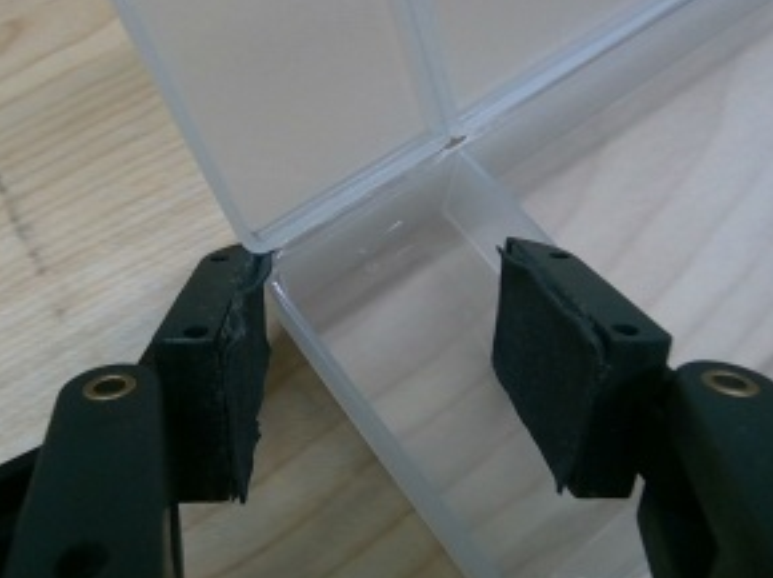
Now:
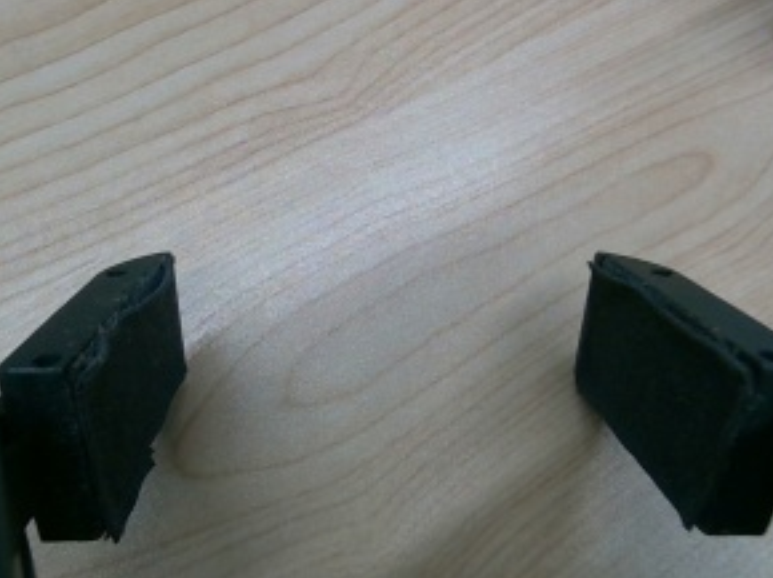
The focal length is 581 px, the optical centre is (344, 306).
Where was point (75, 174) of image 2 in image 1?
out of view
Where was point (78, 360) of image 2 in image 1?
on the gripper
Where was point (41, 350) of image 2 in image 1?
on the gripper
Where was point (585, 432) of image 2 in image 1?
moved
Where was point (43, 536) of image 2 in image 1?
on the gripper
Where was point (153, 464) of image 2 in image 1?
on the gripper
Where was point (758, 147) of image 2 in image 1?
out of view
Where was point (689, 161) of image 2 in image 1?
out of view
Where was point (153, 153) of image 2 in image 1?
out of view
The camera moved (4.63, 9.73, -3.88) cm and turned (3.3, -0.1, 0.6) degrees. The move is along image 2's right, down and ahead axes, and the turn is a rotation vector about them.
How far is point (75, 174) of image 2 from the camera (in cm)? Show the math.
Same point in image 1: out of view, so can't triangulate
Depth by eye ~ 12.0 cm
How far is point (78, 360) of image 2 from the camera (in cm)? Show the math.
Same point in image 1: it moves with the camera, so can't triangulate
Depth by eye ~ 6.7 cm
